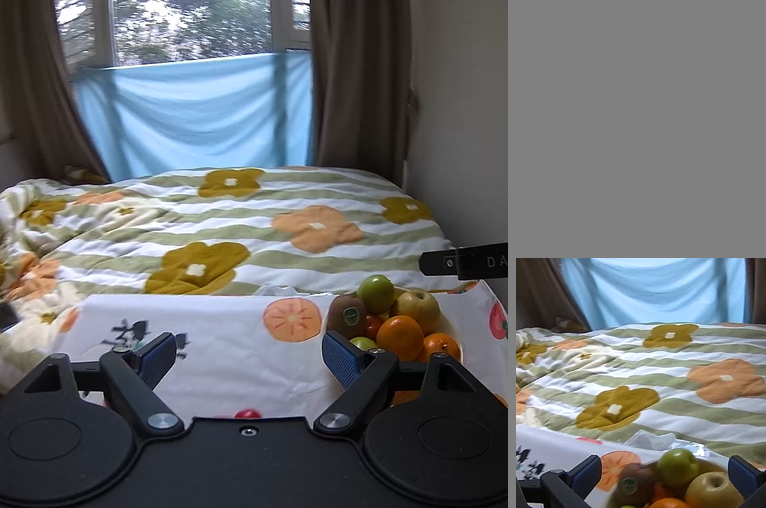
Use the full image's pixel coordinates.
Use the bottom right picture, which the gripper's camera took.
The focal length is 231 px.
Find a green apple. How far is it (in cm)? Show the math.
Pixel: (678, 467)
Edge pixels: (658, 475), (696, 459)
Size in the image = √((696 - 658)² + (475 - 459)²) = 41 px
Actual size ≈ 5.4 cm
Depth = focal length · actual size / size in the image = 231 · 5.4 / 41 = 30.4 cm
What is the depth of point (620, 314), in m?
1.60
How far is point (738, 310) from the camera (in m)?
1.40
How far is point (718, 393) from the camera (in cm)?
76.6
